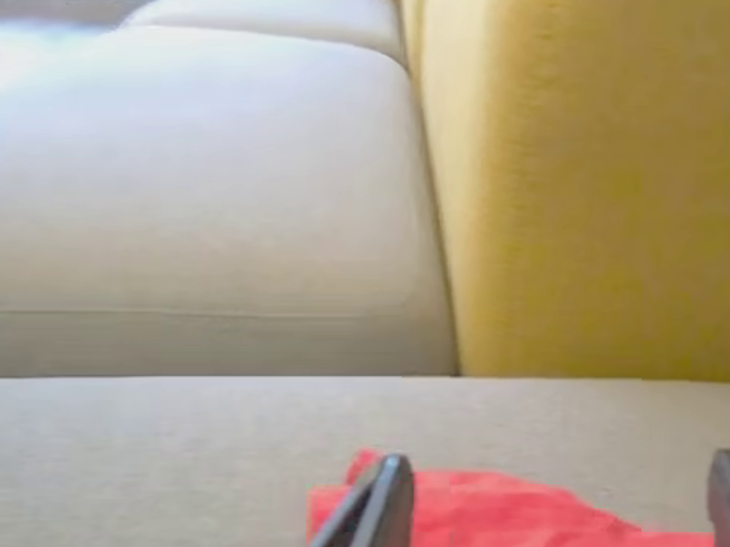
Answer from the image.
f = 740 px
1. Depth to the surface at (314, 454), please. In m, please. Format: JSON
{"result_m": 0.358}
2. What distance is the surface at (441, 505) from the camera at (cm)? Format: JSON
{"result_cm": 23.0}
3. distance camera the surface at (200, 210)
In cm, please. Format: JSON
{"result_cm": 67.9}
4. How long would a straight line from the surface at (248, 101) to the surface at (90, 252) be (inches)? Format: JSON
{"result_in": 16.8}
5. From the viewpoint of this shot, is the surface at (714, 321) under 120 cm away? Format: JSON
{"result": true}
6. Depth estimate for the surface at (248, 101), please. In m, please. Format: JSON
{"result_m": 0.996}
